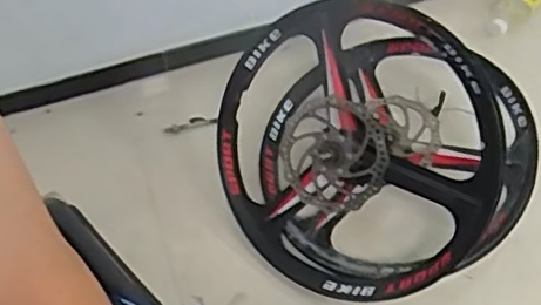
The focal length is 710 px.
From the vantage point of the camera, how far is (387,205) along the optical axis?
1.165m

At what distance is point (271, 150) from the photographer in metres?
1.115

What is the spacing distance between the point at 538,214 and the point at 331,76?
0.415 m

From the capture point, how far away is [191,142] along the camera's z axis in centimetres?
115.4

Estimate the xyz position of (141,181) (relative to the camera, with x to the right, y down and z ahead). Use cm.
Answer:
(-21.0, 4.7, 114.6)

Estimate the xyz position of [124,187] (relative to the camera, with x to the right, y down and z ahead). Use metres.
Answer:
(-0.237, 0.056, 1.151)

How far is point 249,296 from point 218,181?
0.603 feet

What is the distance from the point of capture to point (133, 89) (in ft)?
3.964

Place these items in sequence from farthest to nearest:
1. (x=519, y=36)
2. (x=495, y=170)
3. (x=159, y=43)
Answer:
(x=519, y=36) → (x=159, y=43) → (x=495, y=170)

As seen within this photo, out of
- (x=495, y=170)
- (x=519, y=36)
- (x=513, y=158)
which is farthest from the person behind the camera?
(x=519, y=36)

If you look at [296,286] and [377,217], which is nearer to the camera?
[296,286]

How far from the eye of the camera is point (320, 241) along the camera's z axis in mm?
1040

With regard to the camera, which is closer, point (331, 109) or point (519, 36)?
point (331, 109)

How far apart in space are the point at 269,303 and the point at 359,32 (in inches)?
18.12

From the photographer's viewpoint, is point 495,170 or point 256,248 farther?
point 256,248

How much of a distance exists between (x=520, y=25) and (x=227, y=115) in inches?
22.78

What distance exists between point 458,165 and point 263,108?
0.402 meters

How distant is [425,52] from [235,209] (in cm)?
39.7

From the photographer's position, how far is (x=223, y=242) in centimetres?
108.0

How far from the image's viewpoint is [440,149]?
103.8 centimetres

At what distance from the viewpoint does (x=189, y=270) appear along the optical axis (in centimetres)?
108.6

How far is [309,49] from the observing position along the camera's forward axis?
47.95 inches

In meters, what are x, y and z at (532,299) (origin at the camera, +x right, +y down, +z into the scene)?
(0.379, 0.213, 1.026)
